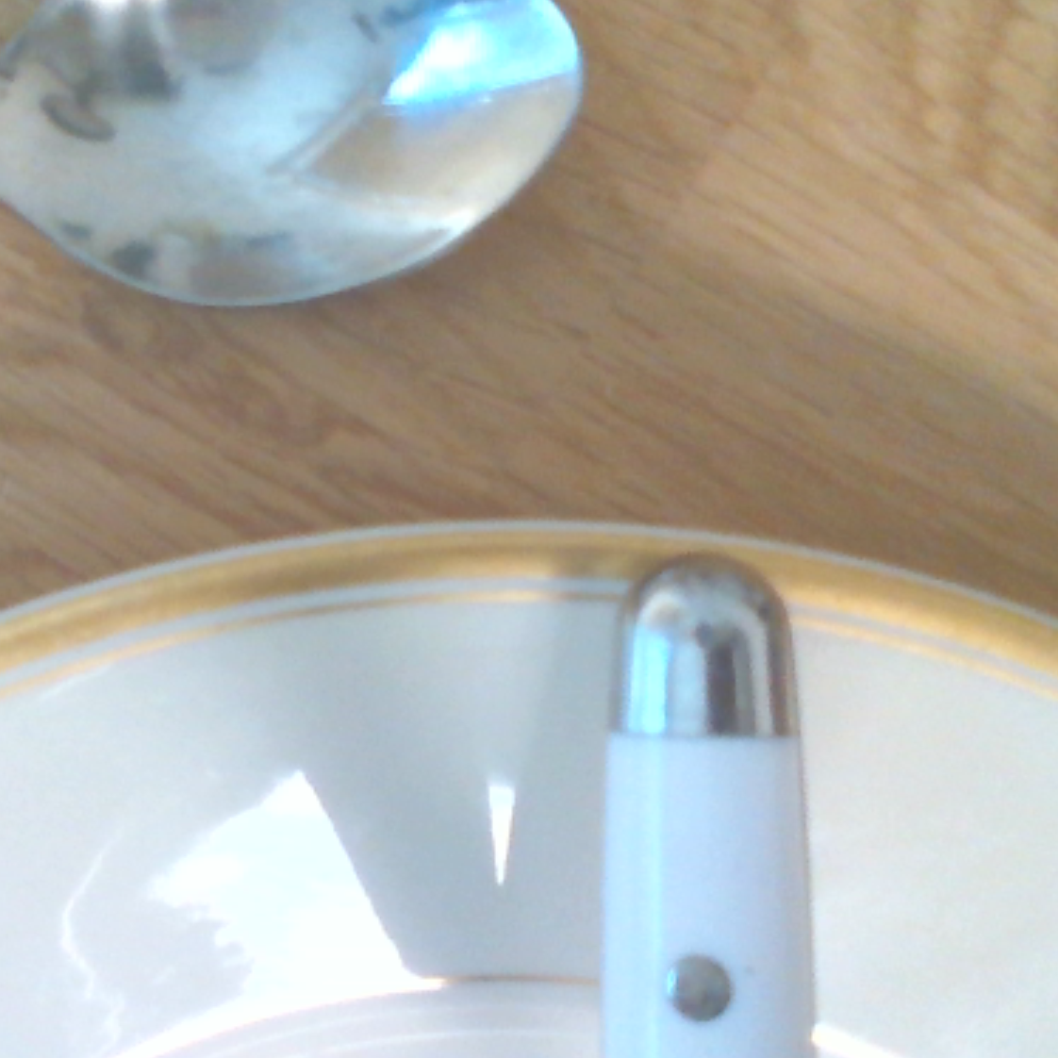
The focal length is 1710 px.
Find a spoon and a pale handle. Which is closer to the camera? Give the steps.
Spoon: at (272, 106), depth ≈ 15.0 cm
Pale handle: at (705, 884), depth ≈ 12.7 cm
Comparison: 12.7 < 15.0
Closer to the camera: pale handle
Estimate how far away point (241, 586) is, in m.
0.15
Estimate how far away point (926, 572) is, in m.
0.18
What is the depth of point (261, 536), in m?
0.17
